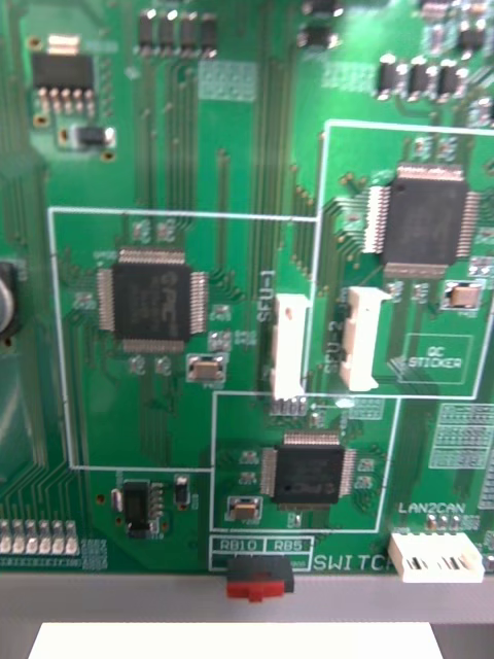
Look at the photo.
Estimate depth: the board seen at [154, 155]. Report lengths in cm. The depth is 4.7 centimeters.
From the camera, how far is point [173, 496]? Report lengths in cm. Depth: 6.0 centimeters.
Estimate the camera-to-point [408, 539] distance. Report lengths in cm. Depth: 6.3 centimeters.
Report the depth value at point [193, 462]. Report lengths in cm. Looks like 5.9 centimeters.
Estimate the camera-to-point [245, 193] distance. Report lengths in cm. Point [245, 193] sits about 4.9 centimeters away.
